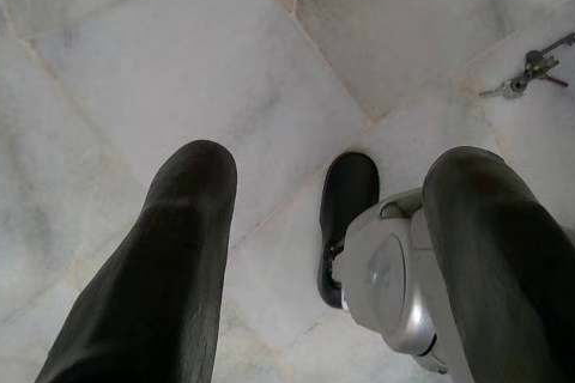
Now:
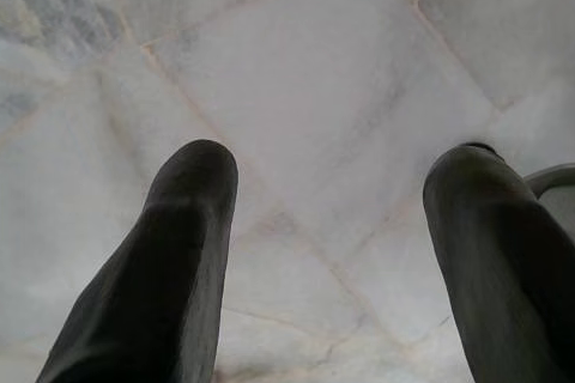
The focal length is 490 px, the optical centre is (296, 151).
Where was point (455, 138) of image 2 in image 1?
[328, 146]
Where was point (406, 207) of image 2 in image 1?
[278, 213]
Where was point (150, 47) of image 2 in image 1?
[31, 41]
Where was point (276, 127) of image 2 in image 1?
[152, 127]
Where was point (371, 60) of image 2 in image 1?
[248, 65]
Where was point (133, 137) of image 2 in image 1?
[12, 130]
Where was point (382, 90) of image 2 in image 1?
[258, 95]
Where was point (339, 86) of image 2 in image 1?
[216, 90]
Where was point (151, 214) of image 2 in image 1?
on the gripper
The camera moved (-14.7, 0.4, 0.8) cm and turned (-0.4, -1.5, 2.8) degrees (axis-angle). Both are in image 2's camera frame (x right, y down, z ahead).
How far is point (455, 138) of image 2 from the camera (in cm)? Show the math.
In image 1: (328, 146)
Lens distortion: small
Without the rotation = (328, 146) rotated by (0.4, 1.5, -2.8) degrees = (341, 141)
Disparity in x = 341 - 455 = -114 px
Pixels from centre = 341 - 296 = 45 px
Depth = (focal length · move right - pixels from centre · move ahead) / disparity = (490 · (-14.7) - 45 · 0.8) / (-114) = (-7203 - 36) / (-114) = -7239 / (-114) = 63.5 cm
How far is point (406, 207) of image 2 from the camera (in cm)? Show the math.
In image 1: (278, 213)
Lens distortion: small
Without the rotation = (278, 213) rotated by (0.4, 1.5, -2.8) degrees = (294, 210)
Disparity in x = 294 - 406 = -112 px
Pixels from centre = 294 - 296 = -2 px
Depth = (focal length · move right - pixels from centre · move ahead) / disparity = (490 · (-14.7) - (-2) · 0.8) / (-112) = (-7203 - (-1.6)) / (-112) = -7201.4 / (-112) = 64.3 cm
